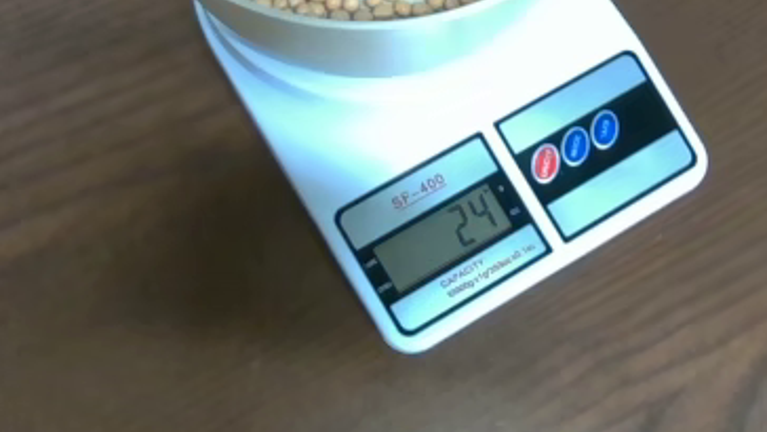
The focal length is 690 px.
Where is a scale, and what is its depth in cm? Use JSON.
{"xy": [475, 165], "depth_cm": 26.7}
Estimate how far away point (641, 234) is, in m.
0.284
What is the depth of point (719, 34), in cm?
30.5
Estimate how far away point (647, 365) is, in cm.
27.4
